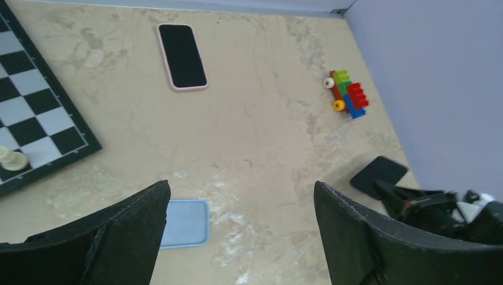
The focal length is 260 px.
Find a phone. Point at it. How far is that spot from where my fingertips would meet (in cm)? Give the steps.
Where the fingertips would meet: pixel (241, 186), depth ≈ 14.8 cm
Phone: pixel (177, 38), depth ≈ 51.8 cm
Forward = object depth - fingertip depth = 51.8 - 14.8 = 37.0 cm
Right of the fingertips ≈ -15.2 cm
Down from the fingertips ≈ -24.0 cm
Distance = √(forward² + right² + down²) = √(37.0² + (-15.2)² + (-24.0)²) = 46.6 cm
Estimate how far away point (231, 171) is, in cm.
49.2
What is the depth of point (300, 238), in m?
0.509
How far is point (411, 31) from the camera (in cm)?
66.9
